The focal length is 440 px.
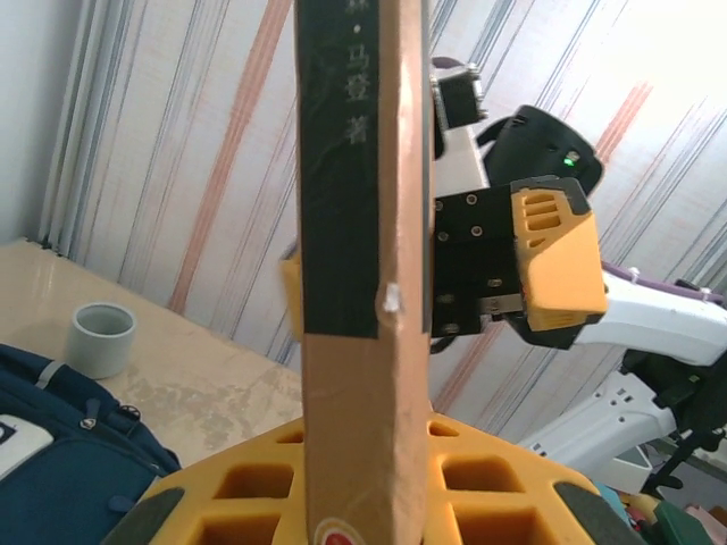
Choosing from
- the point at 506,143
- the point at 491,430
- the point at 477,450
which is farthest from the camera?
the point at 491,430

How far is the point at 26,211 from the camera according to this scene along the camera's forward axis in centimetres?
79.8

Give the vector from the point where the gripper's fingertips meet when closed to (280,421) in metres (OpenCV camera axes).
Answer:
(-0.115, 0.186, 0.545)

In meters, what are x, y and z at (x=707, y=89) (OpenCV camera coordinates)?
(0.482, -0.250, 0.607)

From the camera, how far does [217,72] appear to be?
689 millimetres

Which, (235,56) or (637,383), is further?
(235,56)

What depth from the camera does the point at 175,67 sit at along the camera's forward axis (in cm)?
69.5

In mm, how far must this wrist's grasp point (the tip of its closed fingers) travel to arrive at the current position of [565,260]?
84

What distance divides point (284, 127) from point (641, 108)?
1.728 ft

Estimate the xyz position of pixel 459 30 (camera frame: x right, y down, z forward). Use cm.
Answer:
(14.3, -34.1, 62.5)

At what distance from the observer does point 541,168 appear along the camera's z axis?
25.9 cm

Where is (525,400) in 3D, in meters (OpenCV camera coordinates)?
(0.299, 0.234, 0.791)

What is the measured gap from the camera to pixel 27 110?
27.73 inches

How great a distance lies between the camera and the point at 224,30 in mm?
668

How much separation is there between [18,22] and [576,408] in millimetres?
888

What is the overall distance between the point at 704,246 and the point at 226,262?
0.774 m

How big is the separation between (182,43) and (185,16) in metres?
0.039

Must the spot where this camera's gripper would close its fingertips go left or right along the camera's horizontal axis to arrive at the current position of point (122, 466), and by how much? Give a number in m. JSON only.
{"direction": "left", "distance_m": 0.228}

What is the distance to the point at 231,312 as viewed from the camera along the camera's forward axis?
2.670 feet

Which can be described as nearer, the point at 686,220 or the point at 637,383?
the point at 637,383

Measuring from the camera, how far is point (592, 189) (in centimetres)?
29.5

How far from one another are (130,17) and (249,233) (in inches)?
14.85

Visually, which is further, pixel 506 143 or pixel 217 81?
pixel 217 81

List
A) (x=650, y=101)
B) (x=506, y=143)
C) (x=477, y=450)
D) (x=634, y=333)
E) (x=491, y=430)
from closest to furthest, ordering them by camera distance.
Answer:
1. (x=477, y=450)
2. (x=506, y=143)
3. (x=634, y=333)
4. (x=650, y=101)
5. (x=491, y=430)

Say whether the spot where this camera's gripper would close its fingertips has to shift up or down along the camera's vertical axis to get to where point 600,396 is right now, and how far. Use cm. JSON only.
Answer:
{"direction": "down", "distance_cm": 9.9}

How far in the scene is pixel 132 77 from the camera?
2.321 ft

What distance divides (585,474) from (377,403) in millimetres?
513
